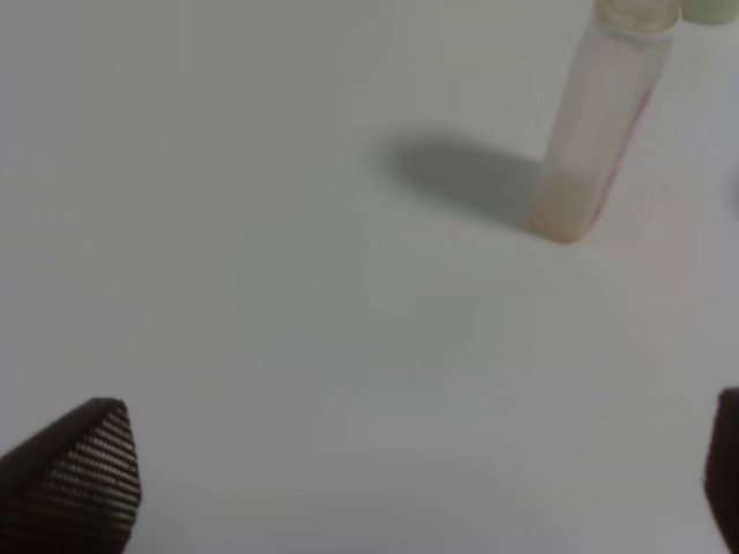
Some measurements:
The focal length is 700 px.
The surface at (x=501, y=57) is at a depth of 20.5 inches.
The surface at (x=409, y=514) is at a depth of 11.7 inches.
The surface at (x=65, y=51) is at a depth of 20.3 inches.
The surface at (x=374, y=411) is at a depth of 13.0 inches.
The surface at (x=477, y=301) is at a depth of 14.6 inches.
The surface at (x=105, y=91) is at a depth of 19.1 inches.
